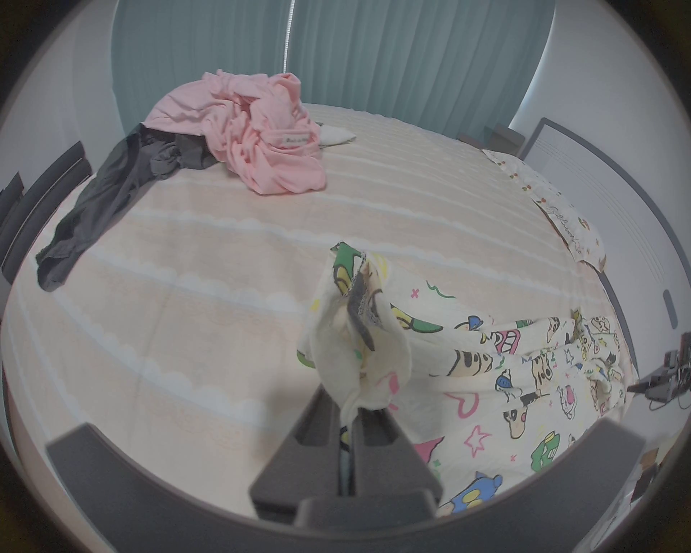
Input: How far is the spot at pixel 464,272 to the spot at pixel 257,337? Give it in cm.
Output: That's roughly 21.3 centimetres.
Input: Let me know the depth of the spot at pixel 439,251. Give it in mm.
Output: 201 millimetres.
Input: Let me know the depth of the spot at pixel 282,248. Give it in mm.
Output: About 167 millimetres from the camera.
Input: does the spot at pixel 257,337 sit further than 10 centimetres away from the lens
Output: Yes
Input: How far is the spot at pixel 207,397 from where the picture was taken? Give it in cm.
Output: Somewhere near 8.9 centimetres.
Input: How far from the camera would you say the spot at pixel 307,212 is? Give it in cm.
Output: 20.1 centimetres, roughly.
